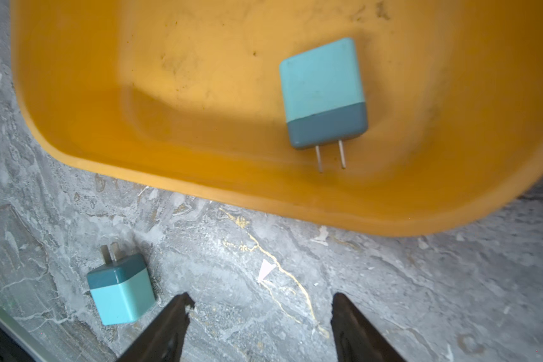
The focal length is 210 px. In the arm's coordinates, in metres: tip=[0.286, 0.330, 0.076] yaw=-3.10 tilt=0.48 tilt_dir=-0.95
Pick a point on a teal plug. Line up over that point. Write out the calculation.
Teal plug: pixel (118, 281)
Where the gripper would land: (287, 255)
Offset right in the image ≈ -0.128 m
Offset up in the image ≈ -0.025 m
Image right, in the arm's axes = (cos(yaw), sin(yaw)) = (cos(-3.10), sin(-3.10)) = (-0.999, -0.042)
Image up, in the arm's axes = (-sin(yaw), cos(yaw)) = (0.042, -0.999)
Move = offset right × image right + offset up × image up = -0.128 × (-0.999, -0.042) + (-0.025) × (0.042, -0.999) = (0.127, 0.030) m
Goal = tip + move = (0.286, 0.330) + (0.127, 0.030) = (0.413, 0.360) m
Length of the move = √(0.127² + 0.030²) = 0.130 m
Lined up before the move (within 0.02 m)? 0.130 ≥ 0.02, so no
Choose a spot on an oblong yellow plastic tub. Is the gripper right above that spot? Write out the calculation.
Oblong yellow plastic tub: pixel (148, 85)
Where the gripper would land: (287, 255)
Offset right in the image ≈ -0.114 m
Offset up in the image ≈ 0.120 m
Image right, in the arm's axes = (cos(yaw), sin(yaw)) = (cos(-3.10), sin(-3.10)) = (-0.999, -0.042)
Image up, in the arm's axes = (-sin(yaw), cos(yaw)) = (0.042, -0.999)
Move = offset right × image right + offset up × image up = -0.114 × (-0.999, -0.042) + 0.120 × (0.042, -0.999) = (0.119, -0.115) m
Goal = tip + move = (0.286, 0.330) + (0.119, -0.115) = (0.405, 0.215) m
Length of the move = √(0.119² + (-0.115)²) = 0.165 m
Lined up (within 0.02 m)? 0.165 ≥ 0.02, so no
